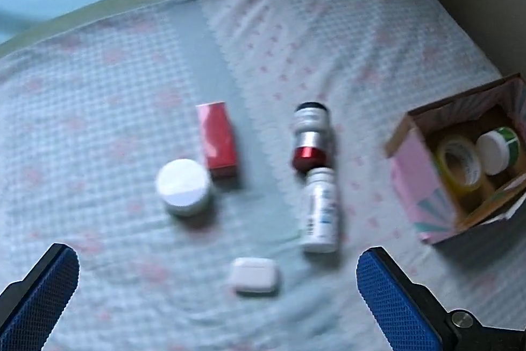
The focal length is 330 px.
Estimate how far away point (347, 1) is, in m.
0.62
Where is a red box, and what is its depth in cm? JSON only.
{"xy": [218, 141], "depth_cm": 45.3}
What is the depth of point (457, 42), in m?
0.56
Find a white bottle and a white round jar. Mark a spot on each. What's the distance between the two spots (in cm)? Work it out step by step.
White bottle: at (320, 210), depth ≈ 39.3 cm
White round jar: at (184, 187), depth ≈ 42.5 cm
Difference in the image plane ≈ 17.1 cm
Depth difference = 42.5 - 39.3 = 3.2 cm
Total distance = √(difference in the image plane² + depth difference²) = √(17.1² + 3.2²) = 17.4 cm
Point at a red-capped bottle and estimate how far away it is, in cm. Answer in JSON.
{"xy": [309, 135], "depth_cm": 44.3}
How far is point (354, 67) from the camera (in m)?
0.54
